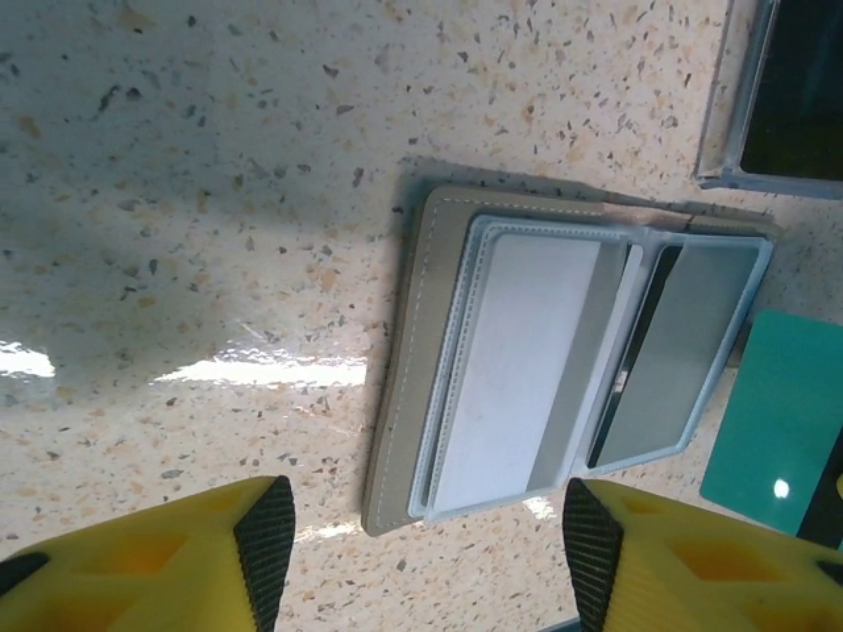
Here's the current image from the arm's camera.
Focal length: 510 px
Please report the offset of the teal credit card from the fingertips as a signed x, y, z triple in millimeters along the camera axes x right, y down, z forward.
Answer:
(131, 5, 96)
